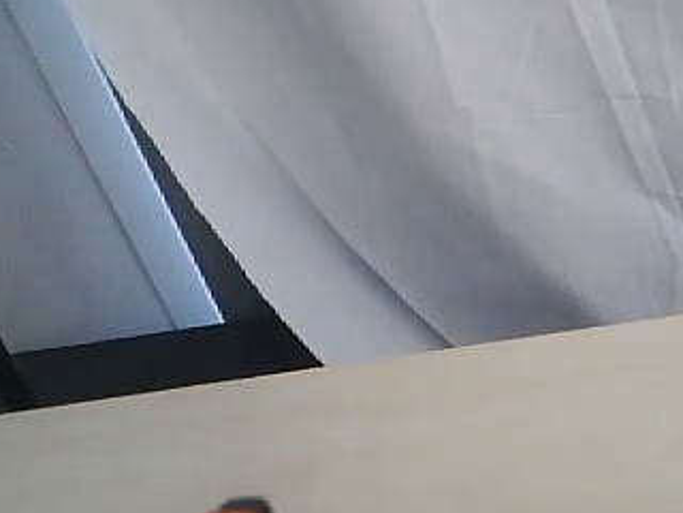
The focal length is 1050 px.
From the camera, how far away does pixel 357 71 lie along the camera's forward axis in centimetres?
75.3

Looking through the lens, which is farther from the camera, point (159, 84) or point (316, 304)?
point (316, 304)

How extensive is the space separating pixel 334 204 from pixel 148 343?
0.485m

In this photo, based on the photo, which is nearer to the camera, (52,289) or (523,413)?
(523,413)

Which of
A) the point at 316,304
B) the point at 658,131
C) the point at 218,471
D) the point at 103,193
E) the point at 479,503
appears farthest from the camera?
the point at 103,193

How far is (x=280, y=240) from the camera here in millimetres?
874

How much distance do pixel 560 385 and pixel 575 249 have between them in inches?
7.56

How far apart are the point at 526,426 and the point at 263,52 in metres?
0.337

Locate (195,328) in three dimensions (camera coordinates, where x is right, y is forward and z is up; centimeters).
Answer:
(-17.1, 127.3, -8.5)

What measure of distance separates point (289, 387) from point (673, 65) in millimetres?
349

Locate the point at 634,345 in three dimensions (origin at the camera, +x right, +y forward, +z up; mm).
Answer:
(188, 656, -57)

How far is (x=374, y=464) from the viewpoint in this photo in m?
0.638

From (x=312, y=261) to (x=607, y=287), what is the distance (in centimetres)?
24.8

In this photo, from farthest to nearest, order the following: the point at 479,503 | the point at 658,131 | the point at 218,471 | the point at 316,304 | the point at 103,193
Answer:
the point at 103,193 → the point at 316,304 → the point at 658,131 → the point at 218,471 → the point at 479,503

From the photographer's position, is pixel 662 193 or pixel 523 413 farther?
pixel 662 193

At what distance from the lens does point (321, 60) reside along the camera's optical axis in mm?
760

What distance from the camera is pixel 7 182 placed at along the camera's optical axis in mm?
1161

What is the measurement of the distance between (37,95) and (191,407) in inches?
18.89

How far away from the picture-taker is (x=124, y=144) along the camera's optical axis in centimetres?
110.6

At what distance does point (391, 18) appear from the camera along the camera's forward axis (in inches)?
28.30

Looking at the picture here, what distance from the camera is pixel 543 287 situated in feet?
2.743

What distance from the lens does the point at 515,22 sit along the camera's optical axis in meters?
0.719

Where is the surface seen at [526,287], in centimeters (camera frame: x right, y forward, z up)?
(15.0, 84.3, -2.5)
